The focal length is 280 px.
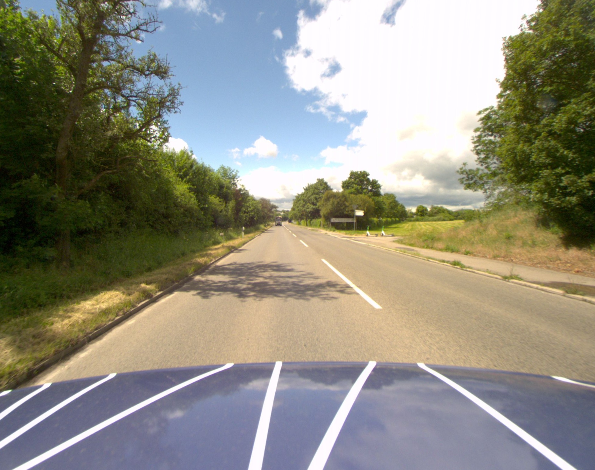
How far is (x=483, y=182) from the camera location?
61.1ft

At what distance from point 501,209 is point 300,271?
44.5 ft

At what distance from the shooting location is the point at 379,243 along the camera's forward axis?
20.7m

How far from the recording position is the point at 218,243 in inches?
819

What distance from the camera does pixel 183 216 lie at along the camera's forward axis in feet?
60.3

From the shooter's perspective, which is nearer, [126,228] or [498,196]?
[126,228]

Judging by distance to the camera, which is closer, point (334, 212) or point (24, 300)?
point (24, 300)

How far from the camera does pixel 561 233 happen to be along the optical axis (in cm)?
1084

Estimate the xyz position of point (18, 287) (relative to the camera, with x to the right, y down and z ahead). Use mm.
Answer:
(-5621, 1048, 5217)

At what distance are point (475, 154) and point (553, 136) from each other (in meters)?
9.30

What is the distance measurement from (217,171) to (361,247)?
31.5 m

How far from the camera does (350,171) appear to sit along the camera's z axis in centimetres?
7309

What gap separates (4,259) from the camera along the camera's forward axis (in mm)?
6664

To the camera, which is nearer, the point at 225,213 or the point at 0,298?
the point at 0,298

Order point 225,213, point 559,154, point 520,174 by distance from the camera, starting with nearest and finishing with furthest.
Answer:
point 559,154
point 520,174
point 225,213

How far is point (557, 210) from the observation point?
9.58 m

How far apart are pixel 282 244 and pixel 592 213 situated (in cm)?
1472

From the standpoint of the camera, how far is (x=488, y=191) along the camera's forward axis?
18.5m

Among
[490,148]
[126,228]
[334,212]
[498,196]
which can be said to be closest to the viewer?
[126,228]

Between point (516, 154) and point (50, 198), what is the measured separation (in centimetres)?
1484

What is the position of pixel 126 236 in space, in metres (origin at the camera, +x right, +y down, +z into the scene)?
(-7.87, 0.06, 12.12)

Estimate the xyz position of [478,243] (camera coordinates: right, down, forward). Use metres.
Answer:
(8.16, 0.37, 13.26)

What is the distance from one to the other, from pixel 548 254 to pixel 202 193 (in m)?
22.9
